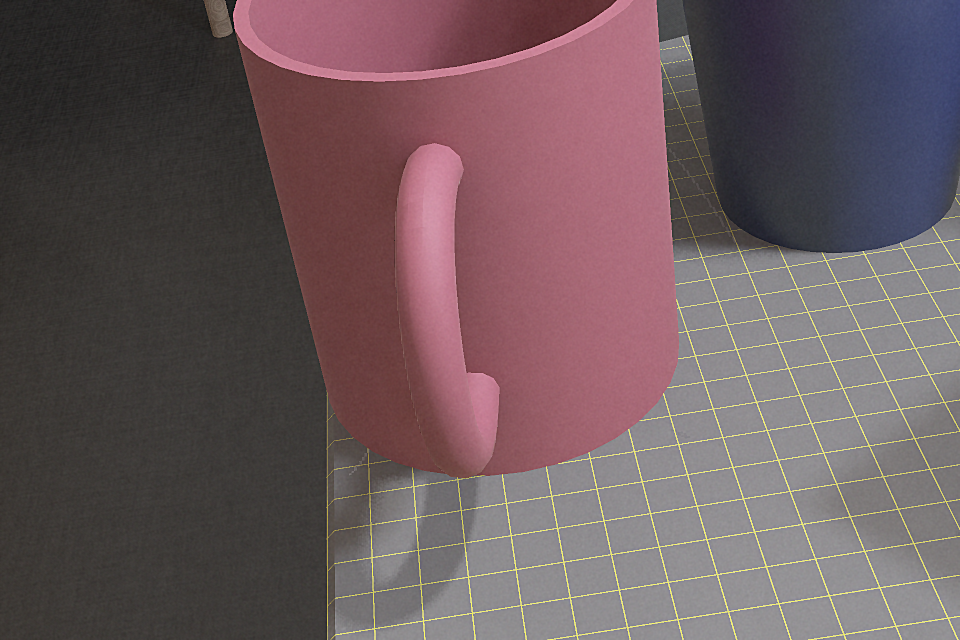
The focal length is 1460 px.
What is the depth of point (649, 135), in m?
0.281
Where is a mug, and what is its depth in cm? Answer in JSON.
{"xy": [523, 218], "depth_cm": 26.7}
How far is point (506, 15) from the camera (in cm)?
32.4
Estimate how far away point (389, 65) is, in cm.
32.8
